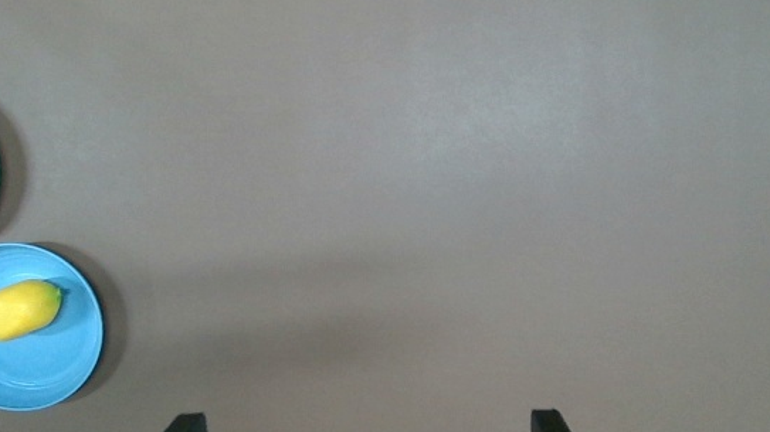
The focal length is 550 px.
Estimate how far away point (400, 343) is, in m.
0.65
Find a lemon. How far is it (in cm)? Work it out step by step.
Position in the image: (17, 309)
Edge pixels: (10, 287), (27, 333)
Size in pixels = √((27 - 10)² + (333 - 287)²) = 49 px
Physical size ≈ 5.4 cm
Distance from the camera = focal length · physical size / size in pixels = 550 · 5.4 / 49 = 60.6 cm
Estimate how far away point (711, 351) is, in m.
0.64
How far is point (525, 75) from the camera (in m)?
0.62
